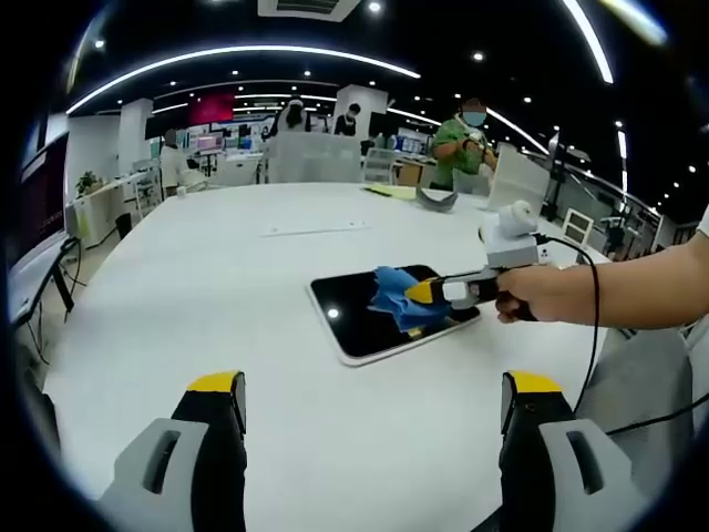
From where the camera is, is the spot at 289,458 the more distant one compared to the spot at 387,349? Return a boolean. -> False
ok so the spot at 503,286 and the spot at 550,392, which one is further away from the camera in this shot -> The spot at 503,286
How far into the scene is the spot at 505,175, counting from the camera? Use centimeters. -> 97.9 centimetres
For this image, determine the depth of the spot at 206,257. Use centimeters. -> 37.4 centimetres
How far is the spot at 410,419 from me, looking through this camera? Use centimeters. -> 18.8 centimetres
